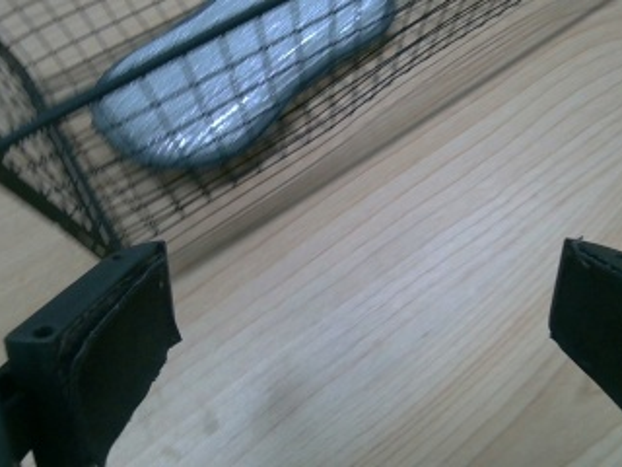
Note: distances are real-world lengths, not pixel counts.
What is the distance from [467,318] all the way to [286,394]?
75 mm

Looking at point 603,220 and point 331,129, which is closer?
point 603,220

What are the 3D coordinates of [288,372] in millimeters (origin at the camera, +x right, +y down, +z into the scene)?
(-9, 53, 161)

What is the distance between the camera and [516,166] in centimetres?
19.1

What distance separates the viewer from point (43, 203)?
13.0 cm

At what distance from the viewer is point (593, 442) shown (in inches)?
5.53

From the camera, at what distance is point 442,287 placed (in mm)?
170

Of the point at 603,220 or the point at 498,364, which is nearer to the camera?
the point at 498,364

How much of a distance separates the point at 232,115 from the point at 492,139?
0.123 meters

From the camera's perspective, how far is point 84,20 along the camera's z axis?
0.852 ft

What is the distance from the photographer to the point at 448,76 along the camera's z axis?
21.8 cm

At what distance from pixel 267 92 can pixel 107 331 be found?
159 millimetres

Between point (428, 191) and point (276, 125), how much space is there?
8.2cm

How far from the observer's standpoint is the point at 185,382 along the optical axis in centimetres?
16.3

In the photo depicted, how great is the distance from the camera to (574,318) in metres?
0.088

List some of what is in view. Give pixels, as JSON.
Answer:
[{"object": "basket mesh", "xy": [37, 146]}]

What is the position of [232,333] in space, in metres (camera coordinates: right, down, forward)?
(-0.032, 0.040, 0.169)

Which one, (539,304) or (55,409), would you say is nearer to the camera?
(55,409)
